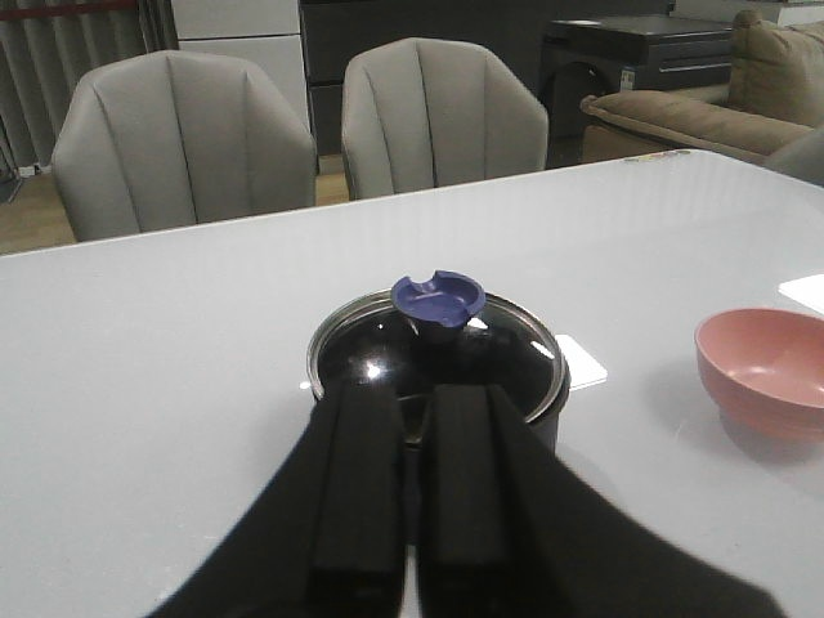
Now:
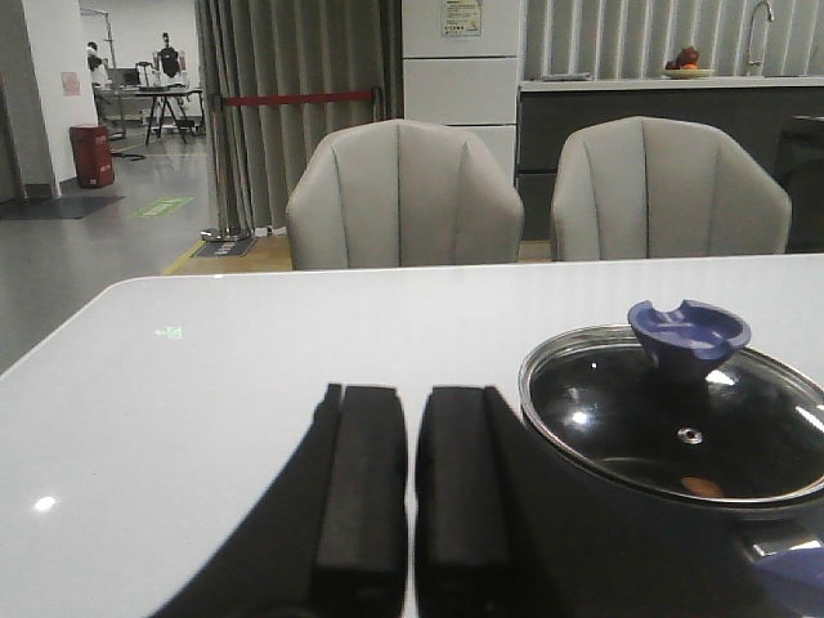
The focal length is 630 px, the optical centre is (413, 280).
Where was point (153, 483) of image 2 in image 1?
out of view
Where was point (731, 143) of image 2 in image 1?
[496, 61]
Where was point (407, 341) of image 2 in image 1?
[208, 311]
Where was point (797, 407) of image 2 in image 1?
[531, 342]
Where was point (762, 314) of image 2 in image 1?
[521, 236]
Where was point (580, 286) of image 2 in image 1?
[370, 226]
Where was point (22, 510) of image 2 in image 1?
out of view
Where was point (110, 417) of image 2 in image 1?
out of view
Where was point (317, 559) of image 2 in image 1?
on the gripper
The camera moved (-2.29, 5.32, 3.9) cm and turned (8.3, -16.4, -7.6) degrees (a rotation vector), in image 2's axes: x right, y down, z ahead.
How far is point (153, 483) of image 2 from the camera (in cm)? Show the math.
Same point in image 1: out of view, so can't triangulate
Depth by eye ~ 43.9 cm
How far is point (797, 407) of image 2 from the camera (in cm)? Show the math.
Same point in image 1: (531, 342)
Lens distortion: small
With the camera's turn undone = (531, 342) rotated by (-8.3, 16.4, 7.6) degrees = (723, 478)
Parallax in x = 723 - 797 = -74 px
Pixels from centre = 723 - 413 = 310 px
Depth = (focal length * move right - pixels from centre * move ahead) / parallax = (630 * (-2.29) - 310 * 3.9) / (-74) = (-1442.7 - 1209) / (-74) = -2651.7 / (-74) = 35.8 cm
